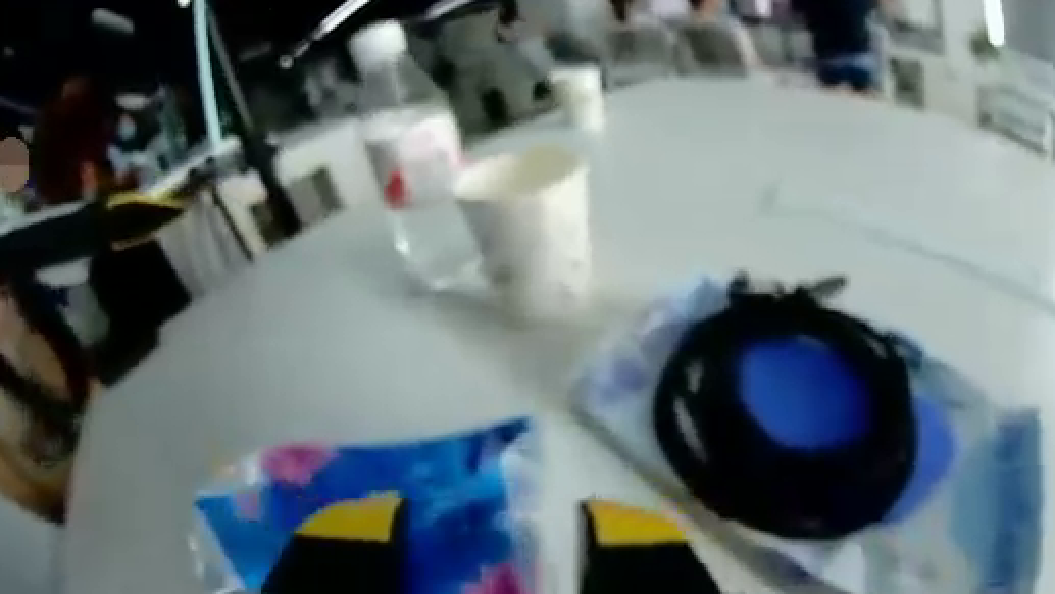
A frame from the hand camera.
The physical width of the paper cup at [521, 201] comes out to 0.055 m.
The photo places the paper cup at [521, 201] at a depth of 0.179 m.
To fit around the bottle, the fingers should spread 0.056 m.
